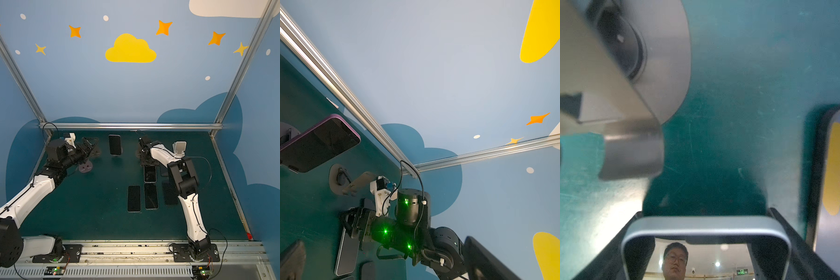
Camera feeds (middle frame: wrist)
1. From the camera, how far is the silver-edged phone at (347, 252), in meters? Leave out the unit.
0.348
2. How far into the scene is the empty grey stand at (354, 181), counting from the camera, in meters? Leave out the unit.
0.349
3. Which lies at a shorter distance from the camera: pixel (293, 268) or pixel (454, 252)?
pixel (293, 268)
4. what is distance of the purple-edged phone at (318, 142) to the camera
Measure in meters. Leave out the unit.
0.223
